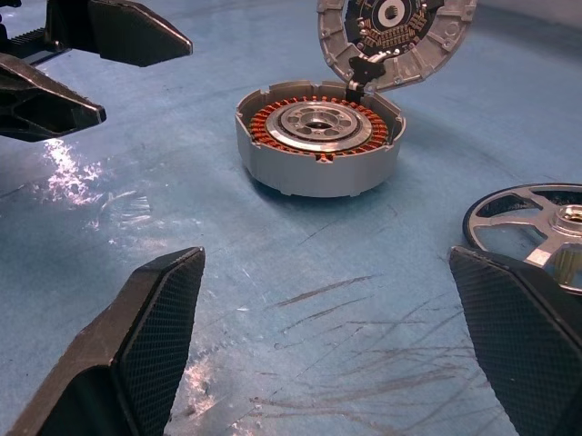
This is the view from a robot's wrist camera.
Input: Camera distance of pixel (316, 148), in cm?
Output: 18.4cm.
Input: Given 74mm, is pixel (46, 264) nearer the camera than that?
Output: No
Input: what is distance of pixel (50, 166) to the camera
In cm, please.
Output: Depth: 21.7cm.
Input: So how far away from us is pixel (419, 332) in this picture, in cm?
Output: 14.0cm.
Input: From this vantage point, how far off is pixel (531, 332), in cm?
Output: 6.7cm or so.
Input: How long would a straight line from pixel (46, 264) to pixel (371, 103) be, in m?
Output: approx 0.199m
